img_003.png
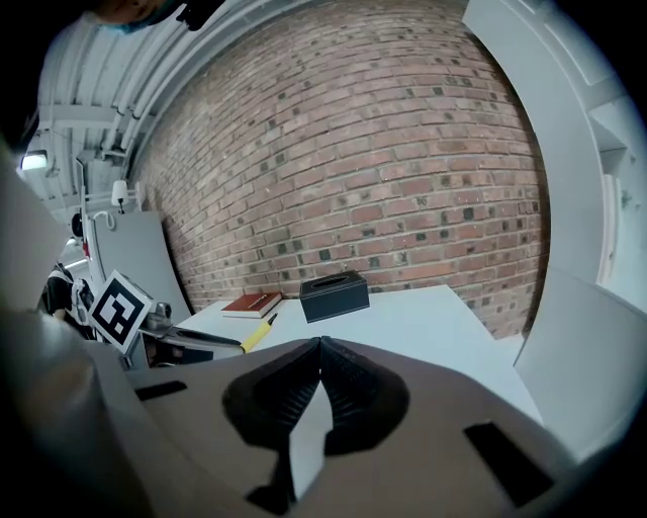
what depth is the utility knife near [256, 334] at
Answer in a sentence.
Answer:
The depth of the utility knife near [256, 334] is 0.194 m.
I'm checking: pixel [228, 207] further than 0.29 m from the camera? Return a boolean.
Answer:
True
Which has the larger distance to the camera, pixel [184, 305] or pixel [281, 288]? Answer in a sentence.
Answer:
In this photo, of pixel [184, 305] and pixel [281, 288], the more distant one is pixel [184, 305].
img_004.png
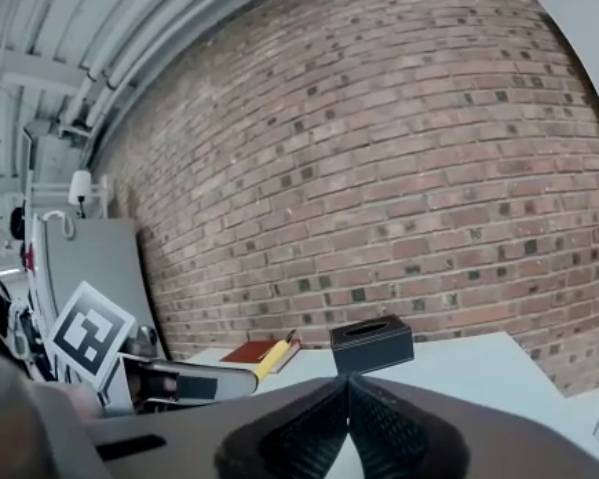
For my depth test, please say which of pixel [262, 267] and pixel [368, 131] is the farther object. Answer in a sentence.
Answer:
Of pixel [262, 267] and pixel [368, 131], the more distant from the viewpoint is pixel [262, 267].
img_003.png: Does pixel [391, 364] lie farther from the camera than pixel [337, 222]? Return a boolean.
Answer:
False
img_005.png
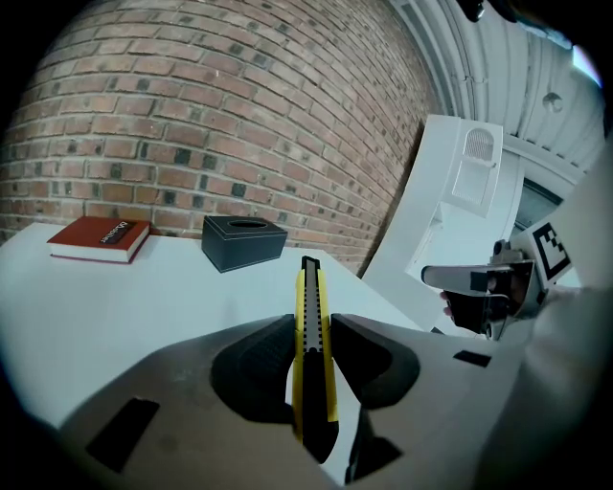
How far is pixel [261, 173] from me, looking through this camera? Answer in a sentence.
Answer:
Looking through the camera, pixel [261, 173] is about 0.411 m away.
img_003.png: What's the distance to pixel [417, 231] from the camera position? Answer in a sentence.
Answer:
From the lens, pixel [417, 231] is about 0.456 m away.
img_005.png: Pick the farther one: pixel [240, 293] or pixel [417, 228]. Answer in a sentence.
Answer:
Seen from the camera, of pixel [240, 293] and pixel [417, 228] the further one is pixel [417, 228].
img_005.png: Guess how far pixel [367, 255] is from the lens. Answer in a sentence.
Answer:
The photo places pixel [367, 255] at a depth of 1.051 m.
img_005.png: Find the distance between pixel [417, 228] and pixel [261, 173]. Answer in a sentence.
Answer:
The Euclidean distance from pixel [417, 228] to pixel [261, 173] measures 0.895 m.
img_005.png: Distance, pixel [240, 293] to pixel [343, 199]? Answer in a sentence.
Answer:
A string stretched from pixel [240, 293] to pixel [343, 199] would measure 0.582 m.
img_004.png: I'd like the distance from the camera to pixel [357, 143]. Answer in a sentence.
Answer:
Looking through the camera, pixel [357, 143] is about 0.590 m away.
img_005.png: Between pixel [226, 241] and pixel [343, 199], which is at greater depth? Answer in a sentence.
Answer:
When pixel [226, 241] and pixel [343, 199] are compared by camera distance, the farther is pixel [343, 199].
